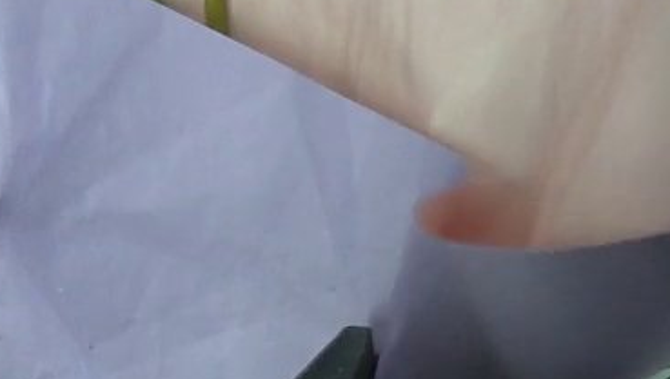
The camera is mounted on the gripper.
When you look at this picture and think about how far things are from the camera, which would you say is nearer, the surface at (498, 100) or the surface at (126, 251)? The surface at (498, 100)
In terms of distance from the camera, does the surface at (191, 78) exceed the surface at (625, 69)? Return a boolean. True
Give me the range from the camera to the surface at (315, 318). Around 7.5 inches
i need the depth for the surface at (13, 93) Around 10.0 inches
